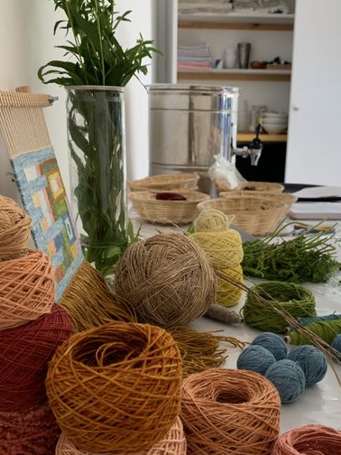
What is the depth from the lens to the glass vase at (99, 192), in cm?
94.5
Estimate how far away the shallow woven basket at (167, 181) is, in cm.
169.4
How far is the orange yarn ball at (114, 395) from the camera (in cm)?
44.2
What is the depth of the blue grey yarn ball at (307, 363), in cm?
67.9
